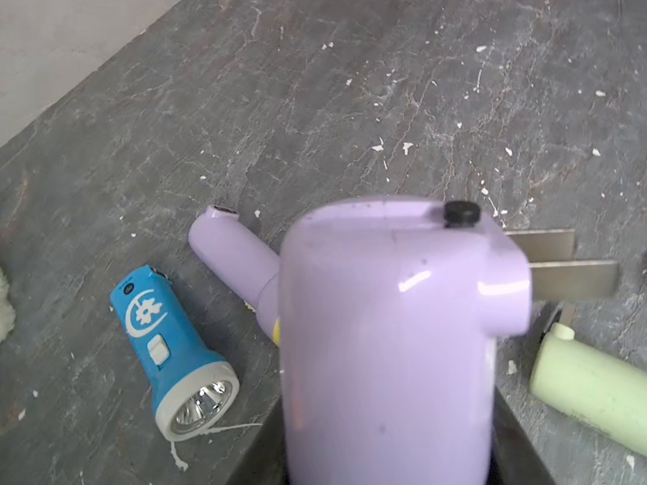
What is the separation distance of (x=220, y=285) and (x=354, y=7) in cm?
28.2

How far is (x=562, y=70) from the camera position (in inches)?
11.71

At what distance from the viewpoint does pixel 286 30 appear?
418mm

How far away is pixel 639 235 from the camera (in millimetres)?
245

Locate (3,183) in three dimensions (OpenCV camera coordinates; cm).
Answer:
(-31.8, -6.1, 47.4)

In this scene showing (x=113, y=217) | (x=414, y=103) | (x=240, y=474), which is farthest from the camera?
(x=113, y=217)

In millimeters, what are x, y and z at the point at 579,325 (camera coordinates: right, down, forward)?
(162, 49, 245)

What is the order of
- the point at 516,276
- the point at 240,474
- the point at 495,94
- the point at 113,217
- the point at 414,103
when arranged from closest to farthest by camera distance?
1. the point at 516,276
2. the point at 240,474
3. the point at 495,94
4. the point at 414,103
5. the point at 113,217

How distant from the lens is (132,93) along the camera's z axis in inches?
18.10

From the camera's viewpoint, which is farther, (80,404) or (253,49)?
(253,49)

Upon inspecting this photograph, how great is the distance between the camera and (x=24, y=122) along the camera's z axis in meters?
0.502

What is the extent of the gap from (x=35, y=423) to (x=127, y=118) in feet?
0.845

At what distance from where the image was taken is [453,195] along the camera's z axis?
29.9cm

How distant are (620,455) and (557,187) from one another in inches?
6.15

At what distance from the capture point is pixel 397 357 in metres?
0.062

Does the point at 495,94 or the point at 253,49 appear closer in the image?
the point at 495,94

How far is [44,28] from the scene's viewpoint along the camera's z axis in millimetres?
452

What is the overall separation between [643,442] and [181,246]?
0.338 m

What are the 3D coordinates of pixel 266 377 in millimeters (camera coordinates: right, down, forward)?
(-35, 84, 309)

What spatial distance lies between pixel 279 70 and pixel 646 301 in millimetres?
354

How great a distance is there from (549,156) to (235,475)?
28.9 centimetres

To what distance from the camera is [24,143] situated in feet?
1.599

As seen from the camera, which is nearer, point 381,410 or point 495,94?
point 381,410
